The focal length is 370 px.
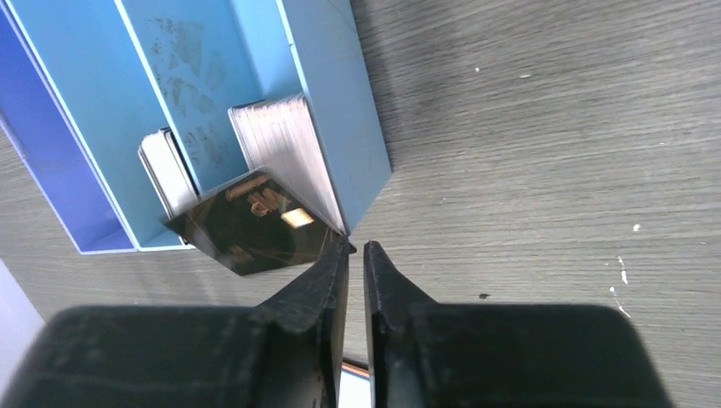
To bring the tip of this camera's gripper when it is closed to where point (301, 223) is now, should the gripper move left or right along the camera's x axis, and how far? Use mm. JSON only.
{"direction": "left", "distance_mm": 22}

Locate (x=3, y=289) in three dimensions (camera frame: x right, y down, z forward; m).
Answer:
(-0.532, 0.125, 0.541)

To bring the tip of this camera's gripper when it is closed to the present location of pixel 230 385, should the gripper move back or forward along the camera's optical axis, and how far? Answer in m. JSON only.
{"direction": "back", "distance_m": 0.113}

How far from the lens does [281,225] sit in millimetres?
153

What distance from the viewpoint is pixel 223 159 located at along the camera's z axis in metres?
0.188

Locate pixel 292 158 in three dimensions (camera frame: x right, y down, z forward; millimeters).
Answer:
(-27, -18, 142)

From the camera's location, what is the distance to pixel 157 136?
0.551ft

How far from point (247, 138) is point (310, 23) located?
0.166 ft

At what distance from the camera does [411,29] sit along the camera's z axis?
17.8 cm

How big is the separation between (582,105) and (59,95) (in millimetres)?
259

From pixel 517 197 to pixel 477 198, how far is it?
0.020 metres

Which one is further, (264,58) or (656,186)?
(264,58)

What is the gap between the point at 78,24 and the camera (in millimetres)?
202

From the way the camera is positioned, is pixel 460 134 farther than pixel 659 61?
Yes

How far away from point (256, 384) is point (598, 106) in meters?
0.177

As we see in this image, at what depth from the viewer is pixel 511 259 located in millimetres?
208

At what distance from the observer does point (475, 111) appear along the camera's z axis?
182 mm

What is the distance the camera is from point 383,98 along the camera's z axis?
19.8 cm

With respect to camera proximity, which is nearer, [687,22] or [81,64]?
[687,22]

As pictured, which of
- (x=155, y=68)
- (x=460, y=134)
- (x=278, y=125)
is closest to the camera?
(x=278, y=125)

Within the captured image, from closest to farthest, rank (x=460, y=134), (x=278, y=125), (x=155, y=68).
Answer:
(x=278, y=125) < (x=155, y=68) < (x=460, y=134)

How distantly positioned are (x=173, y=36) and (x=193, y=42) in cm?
1.1

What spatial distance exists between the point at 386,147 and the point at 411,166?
1.8cm

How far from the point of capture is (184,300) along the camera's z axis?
36.5 centimetres

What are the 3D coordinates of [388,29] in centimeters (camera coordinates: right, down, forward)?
(1.3, -8.8, 18.2)

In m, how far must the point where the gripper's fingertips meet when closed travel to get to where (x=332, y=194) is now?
0.024

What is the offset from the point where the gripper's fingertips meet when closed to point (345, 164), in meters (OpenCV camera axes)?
(-0.004, -0.034, 0.004)
